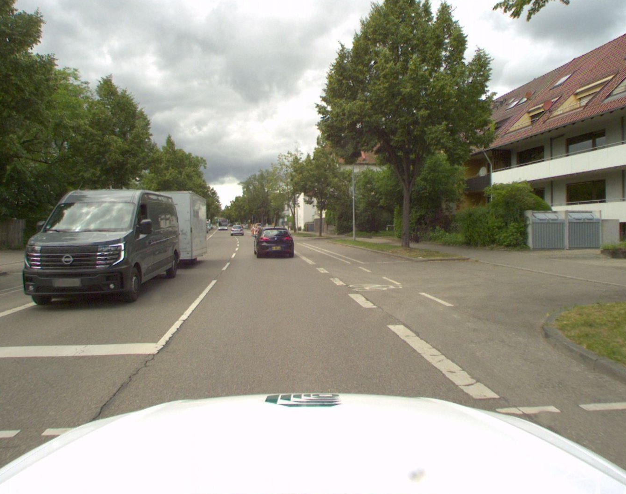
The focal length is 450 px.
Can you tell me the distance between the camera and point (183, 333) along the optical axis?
6.62 metres

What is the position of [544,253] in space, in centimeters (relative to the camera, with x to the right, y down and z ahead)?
(891, 23, 1788)

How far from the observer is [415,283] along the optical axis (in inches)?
452

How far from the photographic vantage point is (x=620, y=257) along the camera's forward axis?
17.1m

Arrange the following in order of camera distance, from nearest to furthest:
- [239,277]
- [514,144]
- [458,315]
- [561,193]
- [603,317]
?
1. [603,317]
2. [458,315]
3. [239,277]
4. [561,193]
5. [514,144]

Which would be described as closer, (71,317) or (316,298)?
(71,317)

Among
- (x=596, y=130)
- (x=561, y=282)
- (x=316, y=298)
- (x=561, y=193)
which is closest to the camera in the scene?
(x=316, y=298)

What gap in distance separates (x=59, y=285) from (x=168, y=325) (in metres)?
3.32

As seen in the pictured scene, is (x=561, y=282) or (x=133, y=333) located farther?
(x=561, y=282)

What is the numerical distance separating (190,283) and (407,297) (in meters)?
5.92

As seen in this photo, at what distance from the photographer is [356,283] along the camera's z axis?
11742 millimetres

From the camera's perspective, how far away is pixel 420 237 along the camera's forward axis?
2839 cm

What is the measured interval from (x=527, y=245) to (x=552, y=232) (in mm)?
1209

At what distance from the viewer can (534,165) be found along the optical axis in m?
29.0

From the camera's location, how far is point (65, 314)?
26.6 ft

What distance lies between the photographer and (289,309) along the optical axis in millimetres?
8244

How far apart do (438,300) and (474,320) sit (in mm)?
1825

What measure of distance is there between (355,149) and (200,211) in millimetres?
7720

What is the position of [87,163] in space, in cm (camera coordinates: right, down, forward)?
(-1603, -582, 3112)

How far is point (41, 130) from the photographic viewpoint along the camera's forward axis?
1502cm

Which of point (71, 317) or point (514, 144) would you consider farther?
point (514, 144)

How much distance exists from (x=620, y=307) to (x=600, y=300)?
0.85m

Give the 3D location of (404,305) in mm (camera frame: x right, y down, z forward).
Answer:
(1647, 1043, 8378)
